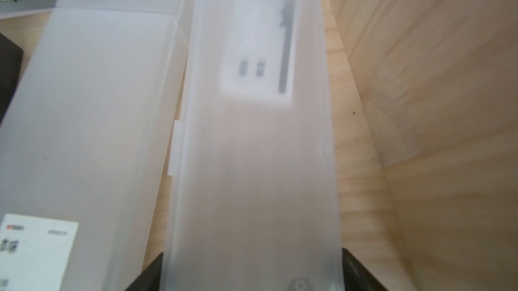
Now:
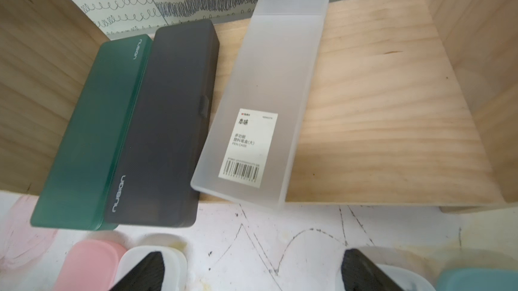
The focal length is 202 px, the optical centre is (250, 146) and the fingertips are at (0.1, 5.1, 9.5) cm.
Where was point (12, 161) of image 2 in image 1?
out of view
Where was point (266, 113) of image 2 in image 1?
[56, 223]
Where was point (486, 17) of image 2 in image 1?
[398, 32]
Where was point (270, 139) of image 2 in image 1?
[58, 286]
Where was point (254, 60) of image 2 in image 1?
[46, 101]
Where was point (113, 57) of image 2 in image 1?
out of view
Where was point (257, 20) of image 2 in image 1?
[60, 18]
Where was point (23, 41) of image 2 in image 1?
out of view
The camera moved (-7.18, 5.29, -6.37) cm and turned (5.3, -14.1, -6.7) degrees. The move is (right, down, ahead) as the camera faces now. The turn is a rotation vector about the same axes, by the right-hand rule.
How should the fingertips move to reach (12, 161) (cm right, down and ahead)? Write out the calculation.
Match in image 1: out of view, so can't triangulate
Estimated depth ≈ 17.6 cm
Right of the camera ≈ -20.9 cm
Down from the camera ≈ 1.3 cm
Offset = (right, down, depth) - fingertips = (-20.9, 1.3, 17.6) - (0.1, 5.1, 9.5) = (-21.0, -3.8, 8.1) cm
Would closing now pinch that exact spot? no
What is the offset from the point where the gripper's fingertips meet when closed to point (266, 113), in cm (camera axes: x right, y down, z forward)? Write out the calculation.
Match in image 1: (56, 223)
Lens distortion: small
Without the rotation = (56, 223) rotated by (-5.3, 14.1, 6.7) degrees = (123, 212)
Disparity in x = 123 - 266 = -143 px
Pixels from centre = 123 - 250 = -127 px
Depth = (focal length · move right - pixels from centre · move ahead) / disparity = (202 · (-7.18) - (-127) · (-6.37)) / (-143) = (-1450.36 - 808.99) / (-143) = -2259.35 / (-143) = 15.8 cm
Right of the camera ≈ 1.2 cm
Down from the camera ≈ -2.4 cm
Offset = (right, down, depth) - fingertips = (1.2, -2.4, 15.8) - (0.1, 5.1, 9.5) = (1.1, -7.5, 6.3) cm
Would closing now pinch that exact spot? no
